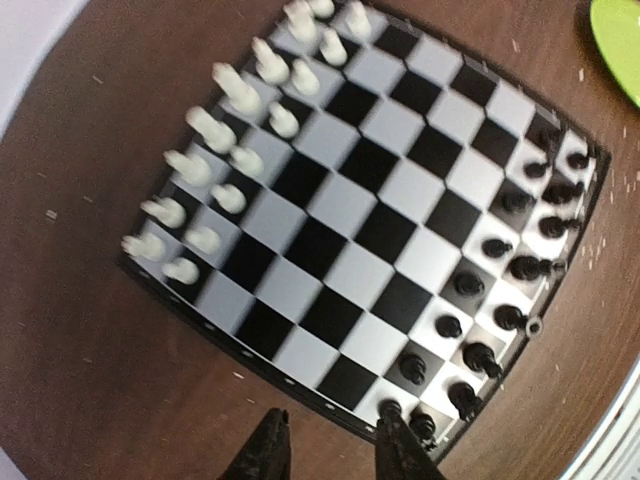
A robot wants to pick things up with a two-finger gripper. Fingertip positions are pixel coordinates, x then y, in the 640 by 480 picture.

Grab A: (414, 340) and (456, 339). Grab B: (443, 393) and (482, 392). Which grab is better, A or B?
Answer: B

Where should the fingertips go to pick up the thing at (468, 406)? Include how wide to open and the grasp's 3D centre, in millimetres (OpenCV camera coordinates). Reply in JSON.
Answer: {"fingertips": [[422, 390], [499, 401]], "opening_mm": 57, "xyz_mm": [87, 95, 193]}

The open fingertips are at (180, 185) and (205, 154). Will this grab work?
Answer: Yes

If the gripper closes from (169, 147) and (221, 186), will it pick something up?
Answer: Yes

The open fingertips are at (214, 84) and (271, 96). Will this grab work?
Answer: Yes

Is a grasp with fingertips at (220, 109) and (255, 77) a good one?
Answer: Yes

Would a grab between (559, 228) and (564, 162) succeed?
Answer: No

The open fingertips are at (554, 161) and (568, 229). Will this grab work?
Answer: No

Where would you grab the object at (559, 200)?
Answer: [[534, 191], [587, 198]]

